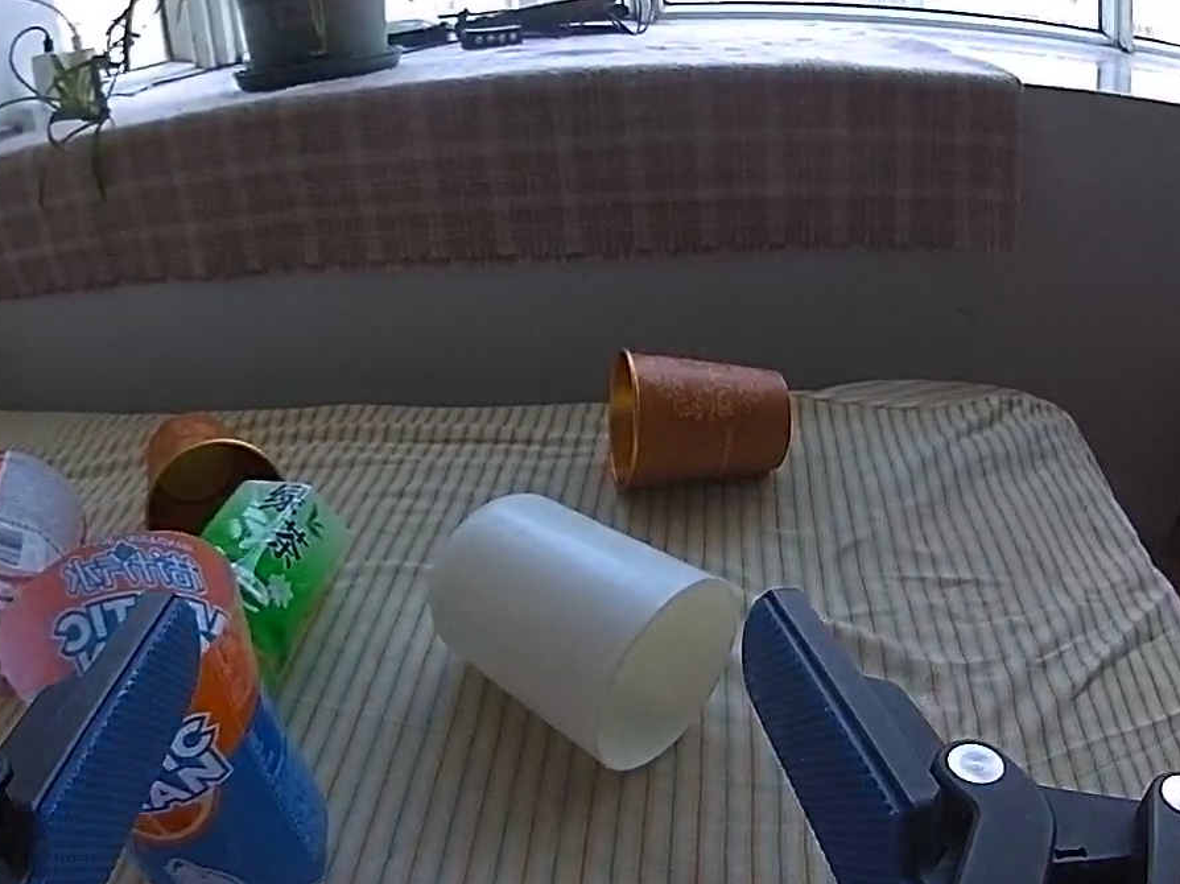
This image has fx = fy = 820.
(1) Tell me the width of the white cup near <593, 624> in the real world. In mm, please. Leave out the unit.
Solution: 66
(2) In this picture, how far from the camera is the white cup near <593, 624> (mm)? Leave out the unit.
Solution: 239
